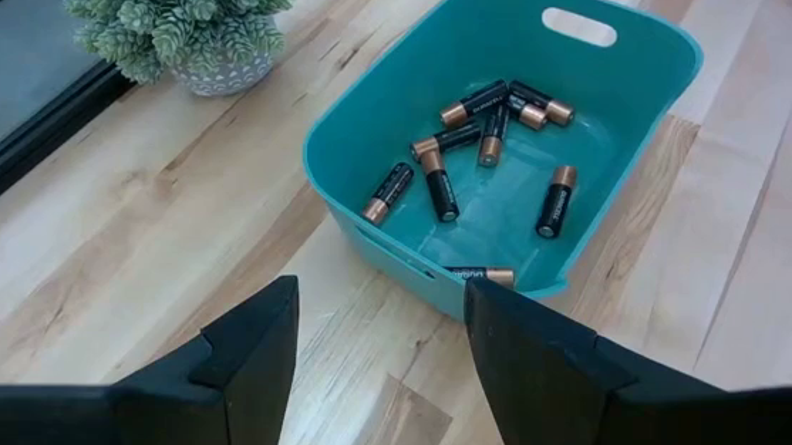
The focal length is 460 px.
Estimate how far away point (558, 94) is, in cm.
32.7
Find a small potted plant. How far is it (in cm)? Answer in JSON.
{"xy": [177, 16], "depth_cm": 28.5}
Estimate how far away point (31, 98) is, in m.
1.792
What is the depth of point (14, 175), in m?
0.359
